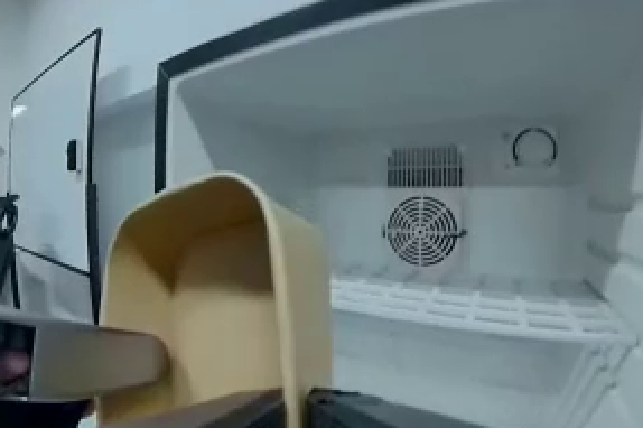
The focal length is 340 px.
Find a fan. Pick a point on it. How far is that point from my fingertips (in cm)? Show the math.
Where the fingertips would meet: at (276, 384), depth ≈ 10.7 cm
Fan: at (424, 236), depth ≈ 37.4 cm
Ahead = object depth − fingertip depth = 37.4 − 10.7 = 26.7 cm
Right of the fingertips ≈ 15.3 cm
Down from the fingertips ≈ -4.0 cm
Total distance = √(ahead² + right² + down²) = √(26.7² + 15.3² + (-4.0)²) = 31.0 cm
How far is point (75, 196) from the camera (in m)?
1.125
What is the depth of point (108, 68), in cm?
131.4
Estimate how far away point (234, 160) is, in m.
0.362
